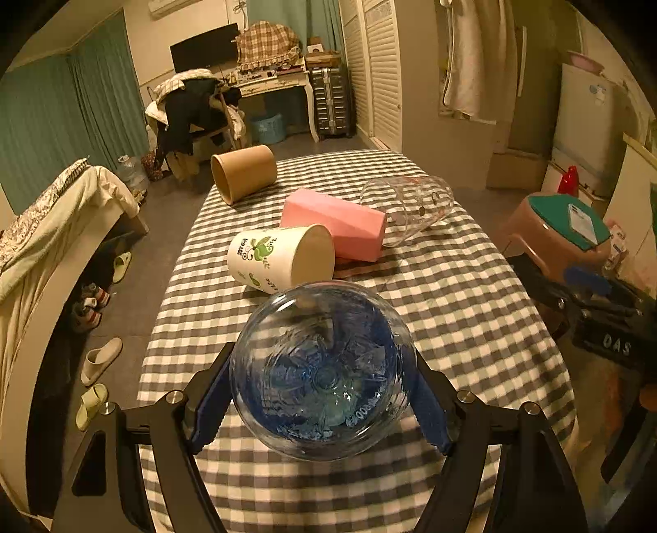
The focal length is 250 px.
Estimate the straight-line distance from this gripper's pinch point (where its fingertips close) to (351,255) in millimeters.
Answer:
127

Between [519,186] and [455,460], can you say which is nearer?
[455,460]

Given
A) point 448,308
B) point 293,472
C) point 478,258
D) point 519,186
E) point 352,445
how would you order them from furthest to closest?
1. point 519,186
2. point 478,258
3. point 448,308
4. point 293,472
5. point 352,445

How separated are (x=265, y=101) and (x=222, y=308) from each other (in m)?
2.596

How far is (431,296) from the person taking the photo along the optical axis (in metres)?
0.213

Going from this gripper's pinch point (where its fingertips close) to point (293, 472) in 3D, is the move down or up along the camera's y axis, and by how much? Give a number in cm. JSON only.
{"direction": "down", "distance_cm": 8.9}

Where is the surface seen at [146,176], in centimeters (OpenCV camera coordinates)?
(-183.4, -111.7, 206.1)

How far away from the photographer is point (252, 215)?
1.133 ft

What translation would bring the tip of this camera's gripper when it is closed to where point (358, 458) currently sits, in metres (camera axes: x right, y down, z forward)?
(0.026, 0.079, 0.001)

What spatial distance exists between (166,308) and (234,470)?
0.611 feet

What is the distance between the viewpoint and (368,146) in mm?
1827

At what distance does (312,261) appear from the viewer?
0.197 metres

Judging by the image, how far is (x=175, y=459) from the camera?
0.148 ft

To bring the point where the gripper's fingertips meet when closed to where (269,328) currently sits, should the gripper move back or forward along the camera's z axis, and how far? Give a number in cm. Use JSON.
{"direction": "back", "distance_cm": 3.3}

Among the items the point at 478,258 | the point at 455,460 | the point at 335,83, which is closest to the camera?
the point at 455,460

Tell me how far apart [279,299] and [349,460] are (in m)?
0.117

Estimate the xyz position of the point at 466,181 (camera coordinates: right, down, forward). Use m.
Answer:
(0.881, -0.599, 1.241)

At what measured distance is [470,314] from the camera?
191 millimetres

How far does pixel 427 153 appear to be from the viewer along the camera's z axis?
1.122m

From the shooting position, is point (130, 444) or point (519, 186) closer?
point (130, 444)

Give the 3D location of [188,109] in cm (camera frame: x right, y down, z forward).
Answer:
(-76.8, -101.5, 109.0)

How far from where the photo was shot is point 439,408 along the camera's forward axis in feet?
0.221

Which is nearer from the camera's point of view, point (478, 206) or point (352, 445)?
point (352, 445)

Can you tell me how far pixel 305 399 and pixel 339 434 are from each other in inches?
0.74

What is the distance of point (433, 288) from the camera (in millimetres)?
218

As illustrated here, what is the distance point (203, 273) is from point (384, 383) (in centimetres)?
25.0

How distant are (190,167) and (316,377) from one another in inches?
80.40
